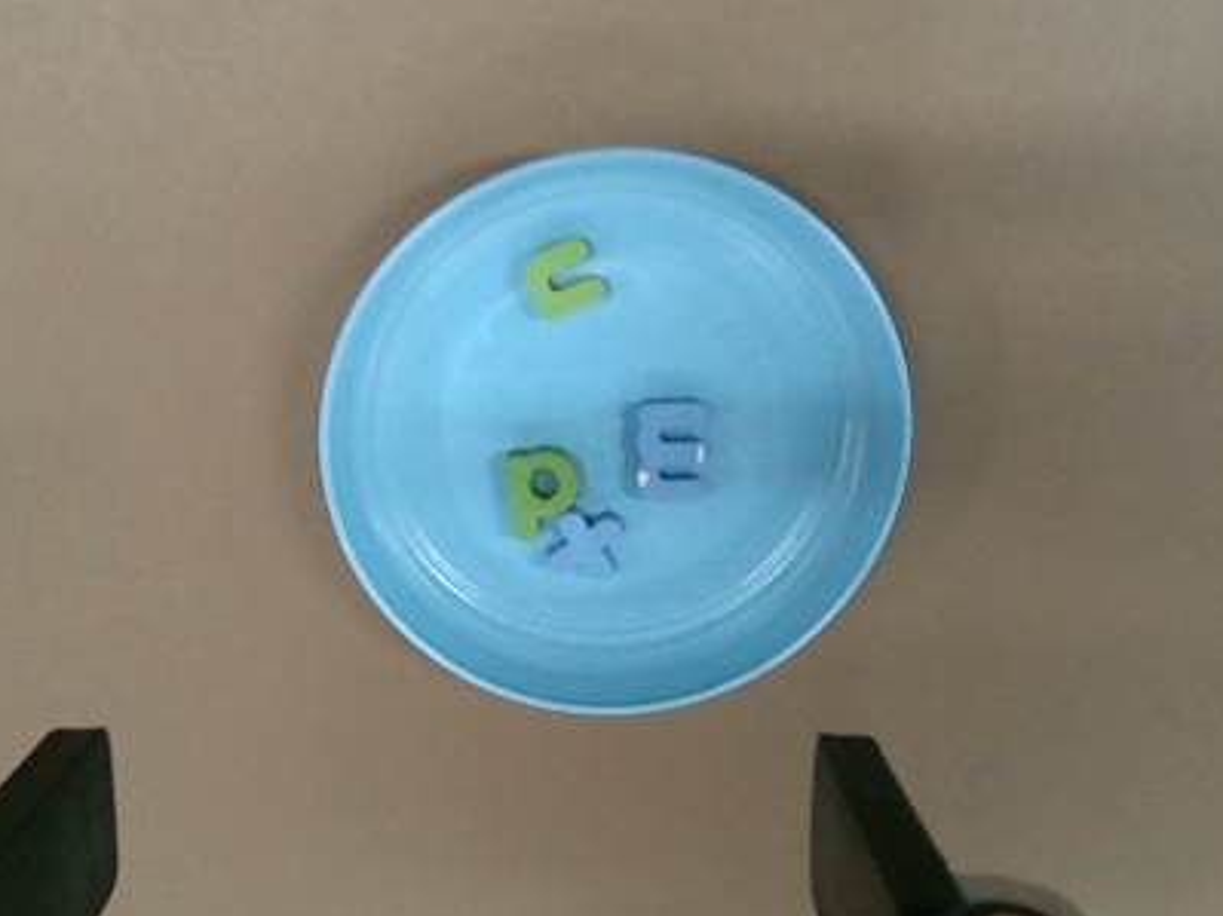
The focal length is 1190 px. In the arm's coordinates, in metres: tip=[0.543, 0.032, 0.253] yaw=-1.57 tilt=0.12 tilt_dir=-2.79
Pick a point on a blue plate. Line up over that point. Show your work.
Blue plate: at (620, 464)
Where the gripper would land: (477, 389)
Gap right in the image ≈ 0.050 m
Gap up in the image ≈ -0.029 m
Image right, in the arm's axes = (cos(yaw), sin(yaw)) = (cos(-1.57), sin(-1.57)) = (0.001, -1.000)
Image up, in the arm's axes = (-sin(yaw), cos(yaw)) = (1.000, 0.001)
Move = gap right · image right + gap up · image up = 0.050 · (0.001, -1.000) + (-0.029) · (1.000, 0.001) = (-0.029, -0.050) m
Target = tip + move = (0.543, 0.032) + (-0.029, -0.050) = (0.514, -0.018) m
Length of the move = √((-0.029)² + (-0.050)²) = 0.058 m
Lined up already (within 0.02 m)? 0.058 ≥ 0.02, so no
